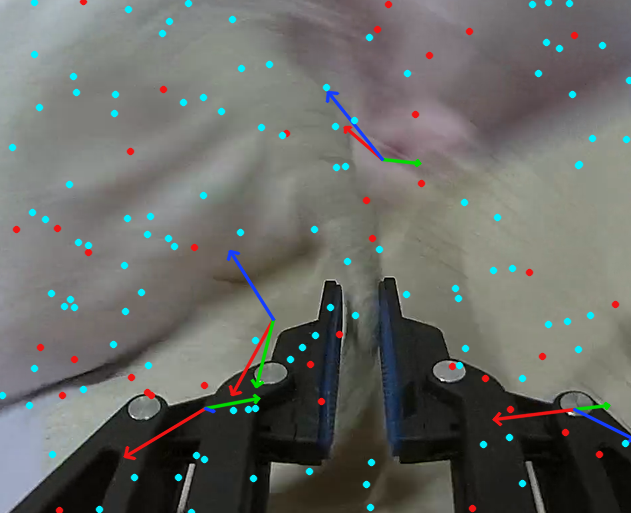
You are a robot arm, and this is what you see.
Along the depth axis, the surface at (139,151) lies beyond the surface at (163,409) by 15.6 centimeters.
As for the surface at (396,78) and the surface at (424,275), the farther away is the surface at (396,78).
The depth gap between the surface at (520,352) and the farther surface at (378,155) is 10.8 centimeters.
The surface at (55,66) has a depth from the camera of 19.7 centimeters.
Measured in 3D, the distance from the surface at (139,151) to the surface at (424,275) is 18.4 centimeters.
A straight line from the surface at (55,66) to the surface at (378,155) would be 23.0 centimeters long.
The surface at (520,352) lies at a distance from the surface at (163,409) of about 16.6 centimeters.
